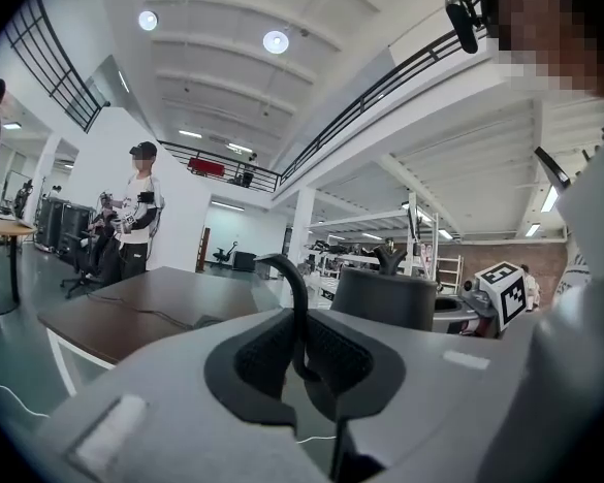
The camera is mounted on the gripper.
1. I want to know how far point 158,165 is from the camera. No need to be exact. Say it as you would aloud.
seven feet
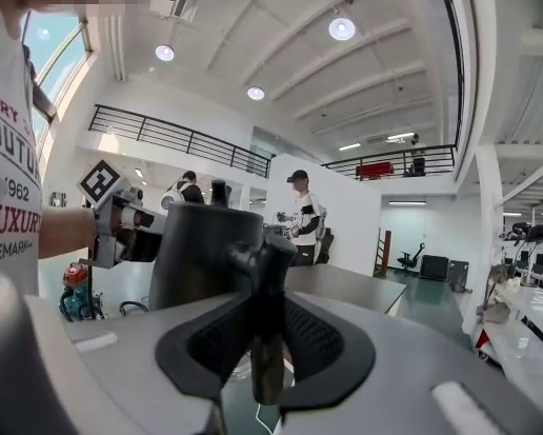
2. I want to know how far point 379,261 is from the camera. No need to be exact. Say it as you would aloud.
fourteen feet
